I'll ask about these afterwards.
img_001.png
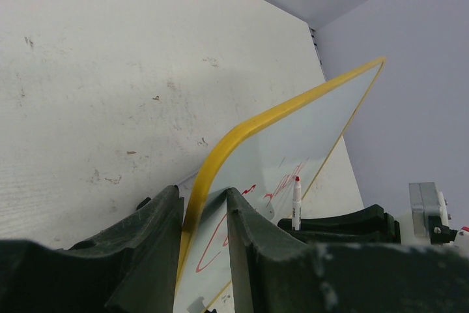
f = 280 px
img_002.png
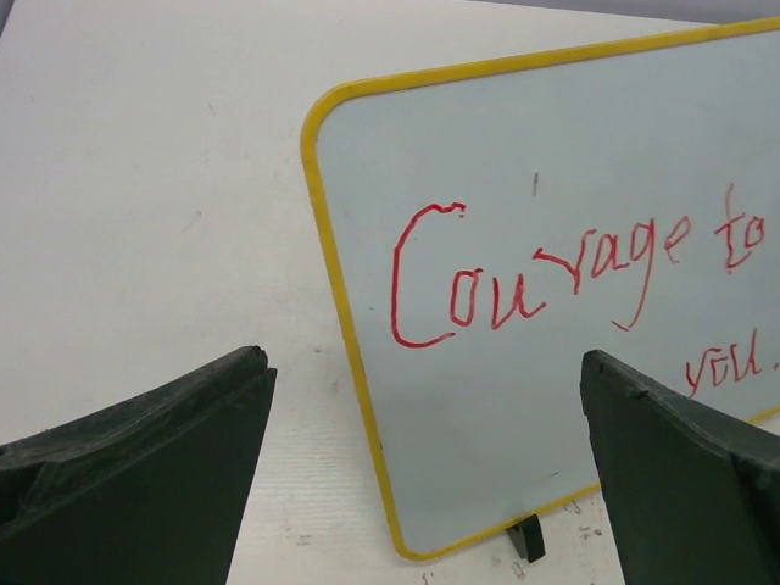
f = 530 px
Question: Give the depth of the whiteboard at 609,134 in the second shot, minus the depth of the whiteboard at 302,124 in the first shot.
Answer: 0.057 m.

